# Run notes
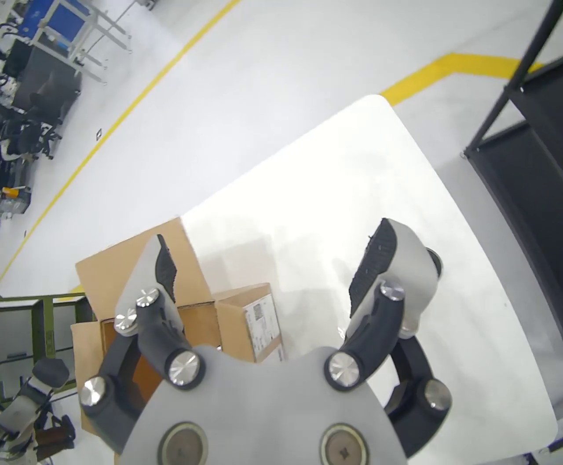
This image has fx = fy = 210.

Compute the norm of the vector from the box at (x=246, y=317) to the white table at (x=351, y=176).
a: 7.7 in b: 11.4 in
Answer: b: 11.4 in
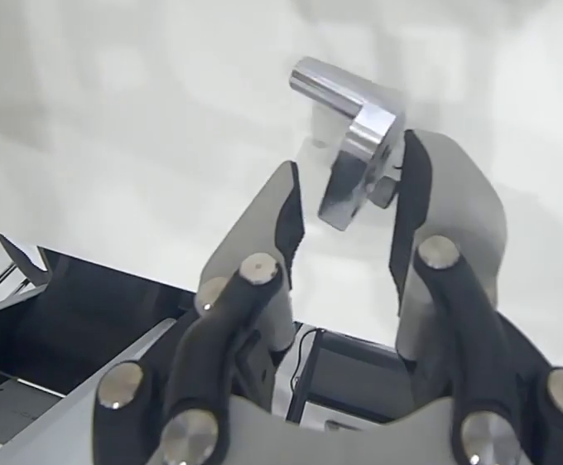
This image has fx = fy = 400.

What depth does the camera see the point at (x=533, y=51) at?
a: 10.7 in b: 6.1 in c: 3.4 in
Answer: c: 3.4 in
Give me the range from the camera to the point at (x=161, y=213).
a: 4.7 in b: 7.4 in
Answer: b: 7.4 in
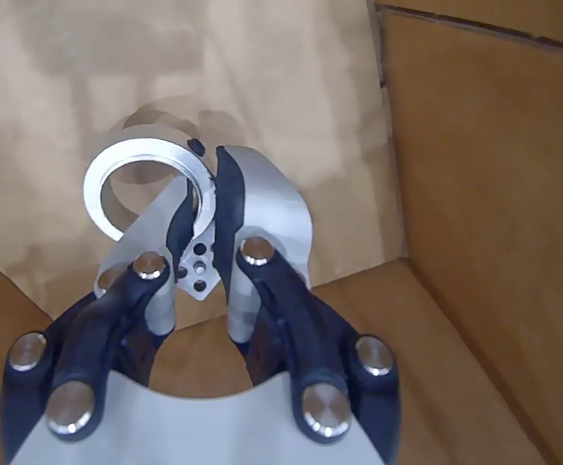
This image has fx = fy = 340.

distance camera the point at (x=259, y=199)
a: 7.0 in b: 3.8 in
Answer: b: 3.8 in
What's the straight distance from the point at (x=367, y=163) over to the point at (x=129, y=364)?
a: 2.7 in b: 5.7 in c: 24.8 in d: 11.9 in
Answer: b: 5.7 in
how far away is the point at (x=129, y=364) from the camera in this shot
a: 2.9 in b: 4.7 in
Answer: a: 2.9 in
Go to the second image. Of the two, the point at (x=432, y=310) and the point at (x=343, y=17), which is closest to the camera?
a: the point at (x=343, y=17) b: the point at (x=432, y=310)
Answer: b: the point at (x=432, y=310)
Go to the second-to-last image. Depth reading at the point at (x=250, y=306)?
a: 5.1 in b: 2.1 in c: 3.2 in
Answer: c: 3.2 in
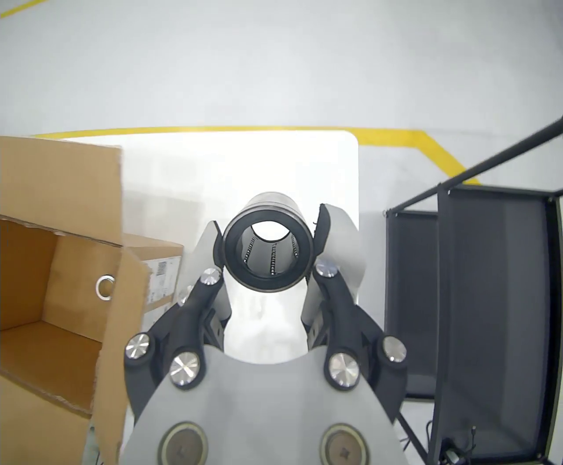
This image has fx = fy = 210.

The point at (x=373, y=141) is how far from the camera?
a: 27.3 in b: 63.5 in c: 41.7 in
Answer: c: 41.7 in
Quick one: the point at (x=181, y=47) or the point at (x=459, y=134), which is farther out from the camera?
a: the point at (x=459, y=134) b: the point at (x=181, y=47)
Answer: b: the point at (x=181, y=47)
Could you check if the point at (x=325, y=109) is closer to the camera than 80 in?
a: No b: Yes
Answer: b: Yes
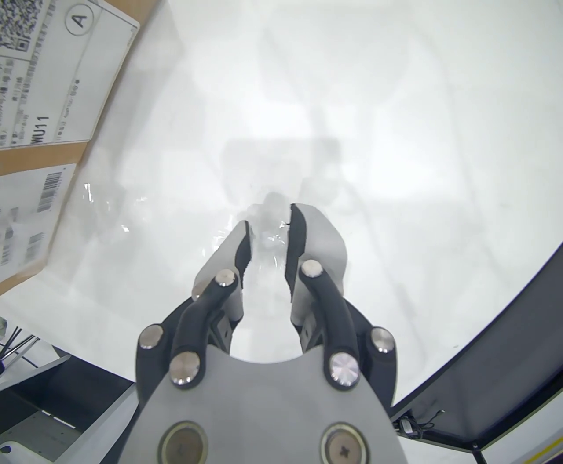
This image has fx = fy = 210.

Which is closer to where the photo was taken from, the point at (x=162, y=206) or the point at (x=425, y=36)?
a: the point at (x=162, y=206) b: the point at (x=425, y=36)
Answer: b: the point at (x=425, y=36)
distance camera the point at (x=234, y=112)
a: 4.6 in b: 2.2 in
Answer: a: 4.6 in
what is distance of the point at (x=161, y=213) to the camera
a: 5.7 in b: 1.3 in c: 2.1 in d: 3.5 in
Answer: a: 5.7 in
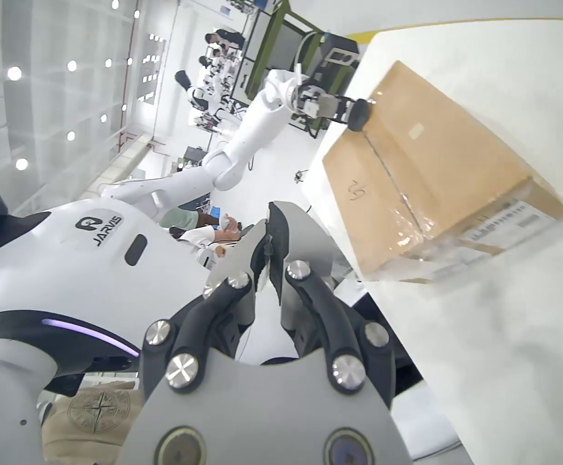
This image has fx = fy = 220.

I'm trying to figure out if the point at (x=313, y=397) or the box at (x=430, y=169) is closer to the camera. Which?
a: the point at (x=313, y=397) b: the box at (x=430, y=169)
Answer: a: the point at (x=313, y=397)
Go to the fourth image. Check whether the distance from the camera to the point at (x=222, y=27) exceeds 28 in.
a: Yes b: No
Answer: a: Yes
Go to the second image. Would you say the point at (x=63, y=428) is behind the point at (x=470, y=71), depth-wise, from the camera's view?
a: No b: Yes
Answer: b: Yes
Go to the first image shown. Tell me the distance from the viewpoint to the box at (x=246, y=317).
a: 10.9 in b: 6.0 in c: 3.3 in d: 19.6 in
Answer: a: 10.9 in
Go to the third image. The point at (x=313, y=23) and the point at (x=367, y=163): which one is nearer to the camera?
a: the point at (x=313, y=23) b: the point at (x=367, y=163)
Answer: a: the point at (x=313, y=23)
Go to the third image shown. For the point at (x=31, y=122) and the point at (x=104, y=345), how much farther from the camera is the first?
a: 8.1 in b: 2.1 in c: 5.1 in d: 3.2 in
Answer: b: 2.1 in
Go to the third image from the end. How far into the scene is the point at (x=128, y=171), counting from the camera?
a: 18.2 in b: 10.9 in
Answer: a: 18.2 in
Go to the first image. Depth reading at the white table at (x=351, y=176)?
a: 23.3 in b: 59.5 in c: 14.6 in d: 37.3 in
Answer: c: 14.6 in
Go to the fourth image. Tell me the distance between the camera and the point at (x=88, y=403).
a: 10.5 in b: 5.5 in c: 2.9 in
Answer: a: 10.5 in
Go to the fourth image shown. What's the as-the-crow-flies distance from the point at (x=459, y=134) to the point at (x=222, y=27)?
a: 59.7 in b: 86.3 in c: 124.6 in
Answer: a: 59.7 in
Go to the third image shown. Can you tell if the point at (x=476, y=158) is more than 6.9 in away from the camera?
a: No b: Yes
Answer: a: No
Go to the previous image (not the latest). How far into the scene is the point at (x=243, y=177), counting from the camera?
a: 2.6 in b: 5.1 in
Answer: b: 5.1 in
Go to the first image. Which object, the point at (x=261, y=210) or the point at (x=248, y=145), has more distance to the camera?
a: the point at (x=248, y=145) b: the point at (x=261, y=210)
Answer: a: the point at (x=248, y=145)
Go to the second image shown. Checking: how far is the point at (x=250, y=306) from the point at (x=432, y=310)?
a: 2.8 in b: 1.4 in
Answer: b: 1.4 in
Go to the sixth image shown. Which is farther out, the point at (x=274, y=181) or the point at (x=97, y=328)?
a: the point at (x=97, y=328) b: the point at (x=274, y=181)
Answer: b: the point at (x=274, y=181)
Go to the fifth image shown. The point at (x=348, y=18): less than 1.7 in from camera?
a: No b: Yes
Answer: a: No
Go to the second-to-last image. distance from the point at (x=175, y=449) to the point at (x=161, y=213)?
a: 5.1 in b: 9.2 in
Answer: a: 5.1 in
